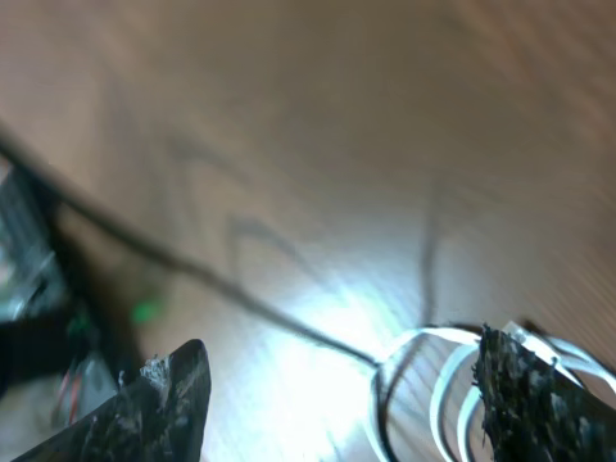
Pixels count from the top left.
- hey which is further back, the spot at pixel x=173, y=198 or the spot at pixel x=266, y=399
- The spot at pixel x=173, y=198.
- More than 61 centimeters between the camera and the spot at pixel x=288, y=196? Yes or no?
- No.
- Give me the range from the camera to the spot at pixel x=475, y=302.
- Around 25.3 centimeters.
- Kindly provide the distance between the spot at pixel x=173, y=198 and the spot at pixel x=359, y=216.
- Around 17.9 centimeters.
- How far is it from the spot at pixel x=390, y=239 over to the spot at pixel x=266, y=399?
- Around 15.9 centimeters.
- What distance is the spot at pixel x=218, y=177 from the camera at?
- Around 35.4 centimeters.
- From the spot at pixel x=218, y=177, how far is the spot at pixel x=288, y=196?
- Around 7.1 centimeters.
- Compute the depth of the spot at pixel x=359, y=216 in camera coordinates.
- Around 29.2 centimeters.
